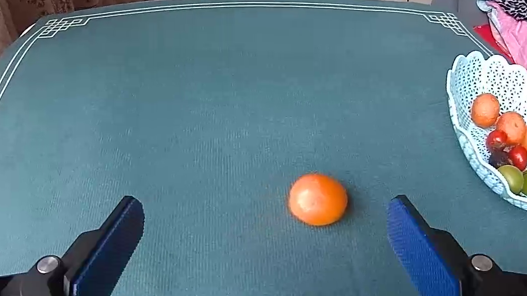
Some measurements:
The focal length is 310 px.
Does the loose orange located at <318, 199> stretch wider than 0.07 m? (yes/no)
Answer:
no
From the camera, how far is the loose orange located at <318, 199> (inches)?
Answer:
That's 8.0 in.
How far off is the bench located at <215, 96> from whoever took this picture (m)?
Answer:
Close to 0.302 m.
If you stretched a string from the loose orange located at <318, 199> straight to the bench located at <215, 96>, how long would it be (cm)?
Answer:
Close to 15.0 cm.
